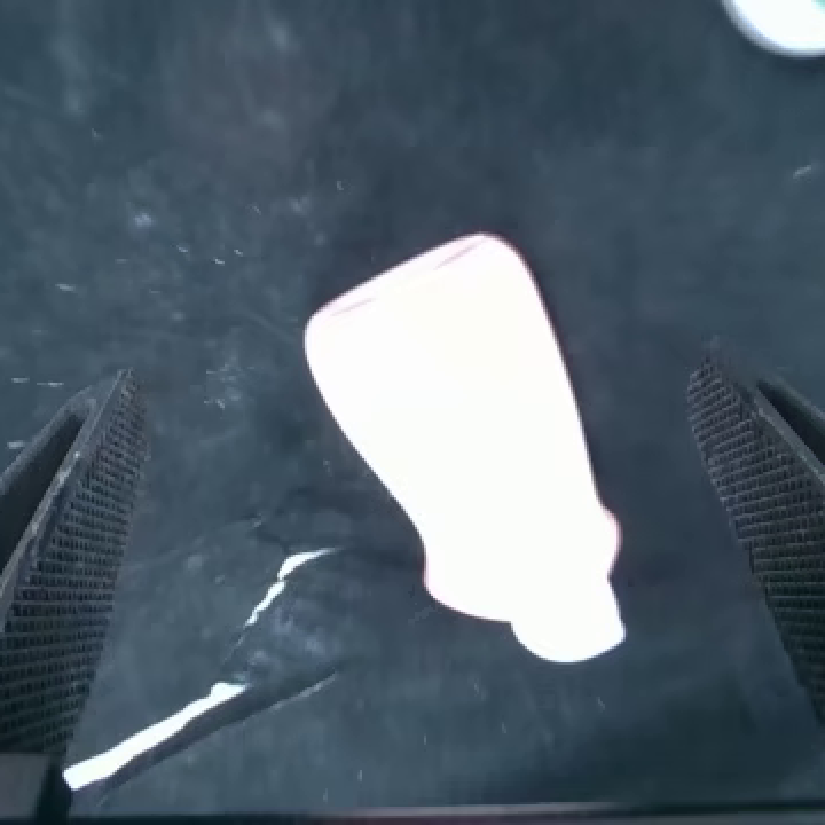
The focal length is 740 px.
Jaw opening for the pink tube?

4.8 cm

what is distance of the pink tube to the camera

17.2 cm

